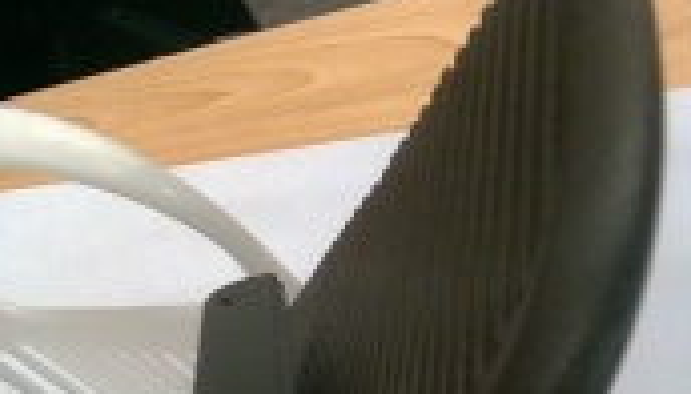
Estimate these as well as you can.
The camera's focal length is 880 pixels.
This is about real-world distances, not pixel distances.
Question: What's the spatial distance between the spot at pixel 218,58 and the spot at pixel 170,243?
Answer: Best guess: 13.3 centimetres.

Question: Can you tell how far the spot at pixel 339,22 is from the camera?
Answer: I'd say 39.8 centimetres.

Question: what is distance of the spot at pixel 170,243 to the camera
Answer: About 33.0 centimetres.

